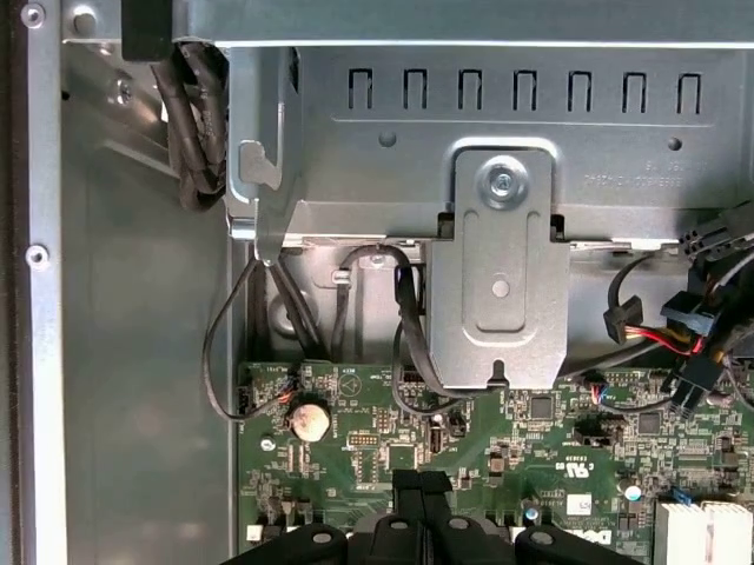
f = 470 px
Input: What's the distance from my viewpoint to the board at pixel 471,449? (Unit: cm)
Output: About 24.9 cm.
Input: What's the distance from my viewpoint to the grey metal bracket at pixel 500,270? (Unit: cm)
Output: About 16.2 cm.
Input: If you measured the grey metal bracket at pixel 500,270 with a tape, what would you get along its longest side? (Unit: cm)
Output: About 7.3 cm.
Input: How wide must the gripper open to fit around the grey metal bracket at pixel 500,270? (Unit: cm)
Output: About 4.9 cm.
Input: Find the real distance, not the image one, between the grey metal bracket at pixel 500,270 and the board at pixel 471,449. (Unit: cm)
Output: About 12.7 cm.
